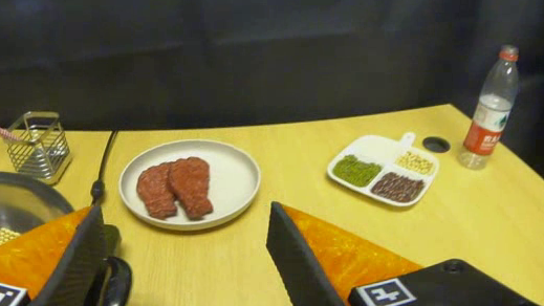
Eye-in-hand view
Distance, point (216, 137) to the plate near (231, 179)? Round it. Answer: 6 in or so.
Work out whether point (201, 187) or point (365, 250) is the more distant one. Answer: Point (201, 187) is farther.
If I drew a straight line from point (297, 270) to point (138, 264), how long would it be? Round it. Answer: approx 13 in
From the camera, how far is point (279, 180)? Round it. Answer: 21 in or so.
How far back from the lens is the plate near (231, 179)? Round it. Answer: 21 in from the camera.
